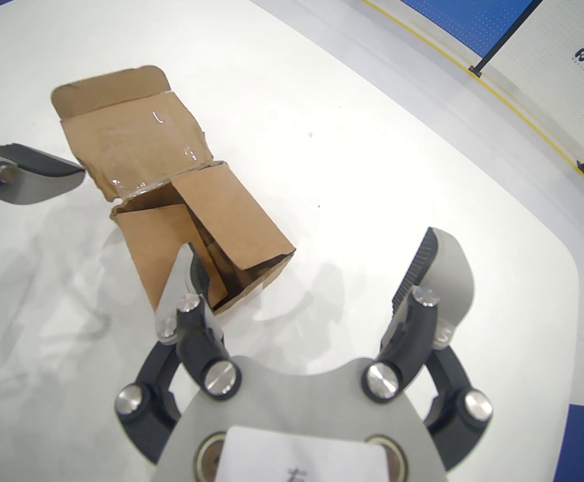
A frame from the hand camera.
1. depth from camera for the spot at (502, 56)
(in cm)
188.1 centimeters.
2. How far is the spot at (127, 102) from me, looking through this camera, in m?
0.142 meters.
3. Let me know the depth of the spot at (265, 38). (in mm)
344 millimeters.
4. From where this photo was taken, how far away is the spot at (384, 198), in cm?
27.5 centimeters.
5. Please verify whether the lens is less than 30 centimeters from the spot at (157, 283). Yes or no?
Yes.
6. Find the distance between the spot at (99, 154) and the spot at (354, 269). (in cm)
22.6 centimeters.
